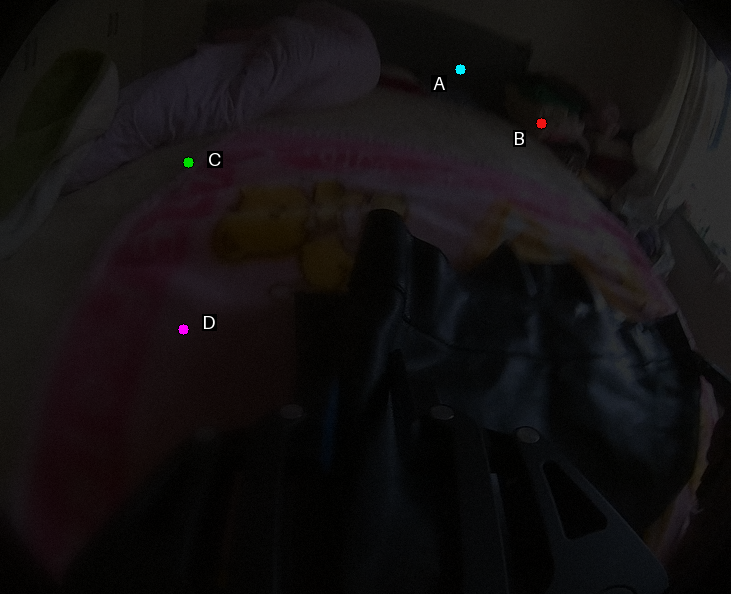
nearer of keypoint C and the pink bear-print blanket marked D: the pink bear-print blanket marked D
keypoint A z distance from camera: 1276 mm
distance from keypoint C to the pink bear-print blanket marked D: 372 mm
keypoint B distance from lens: 1108 mm
